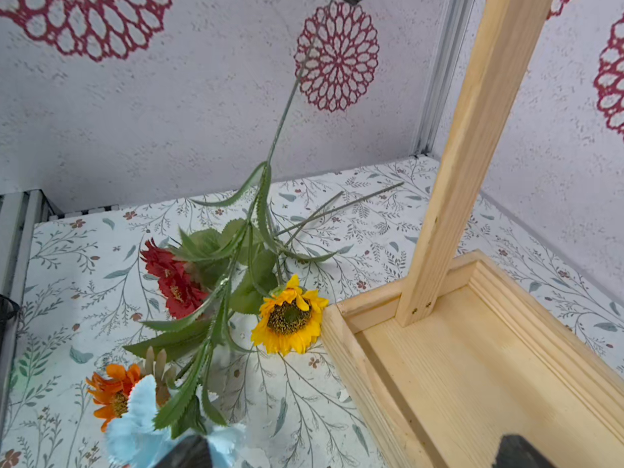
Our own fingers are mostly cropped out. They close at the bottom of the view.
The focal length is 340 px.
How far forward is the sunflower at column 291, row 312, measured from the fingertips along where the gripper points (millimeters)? about 246 millimeters
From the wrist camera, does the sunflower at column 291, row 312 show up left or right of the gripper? left
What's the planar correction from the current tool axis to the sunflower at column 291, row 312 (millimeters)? 70 millimeters left and 122 millimeters down
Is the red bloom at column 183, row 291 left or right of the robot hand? left
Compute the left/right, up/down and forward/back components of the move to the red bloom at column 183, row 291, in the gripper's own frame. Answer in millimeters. 182 millimeters left, 97 millimeters down and 244 millimeters forward
